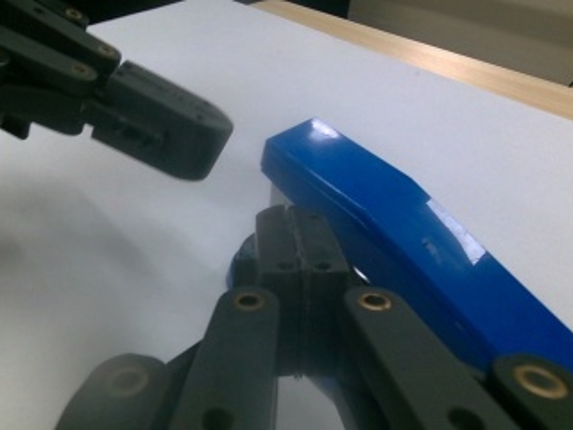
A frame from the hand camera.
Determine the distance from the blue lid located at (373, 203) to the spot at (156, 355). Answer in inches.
3.5 inches
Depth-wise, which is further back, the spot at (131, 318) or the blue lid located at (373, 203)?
the spot at (131, 318)
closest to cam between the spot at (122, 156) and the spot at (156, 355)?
the spot at (156, 355)
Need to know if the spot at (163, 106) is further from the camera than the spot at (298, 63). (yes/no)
no
